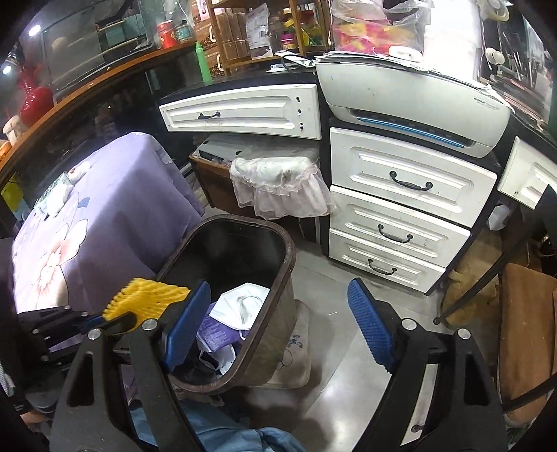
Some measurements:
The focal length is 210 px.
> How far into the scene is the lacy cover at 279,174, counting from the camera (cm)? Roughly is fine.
62 cm
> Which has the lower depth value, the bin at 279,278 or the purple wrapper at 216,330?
The bin
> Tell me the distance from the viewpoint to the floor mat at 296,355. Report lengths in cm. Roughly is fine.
47 cm
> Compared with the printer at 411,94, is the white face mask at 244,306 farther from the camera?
Yes
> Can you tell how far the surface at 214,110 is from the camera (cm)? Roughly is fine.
61 cm
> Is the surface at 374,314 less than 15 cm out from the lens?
Yes
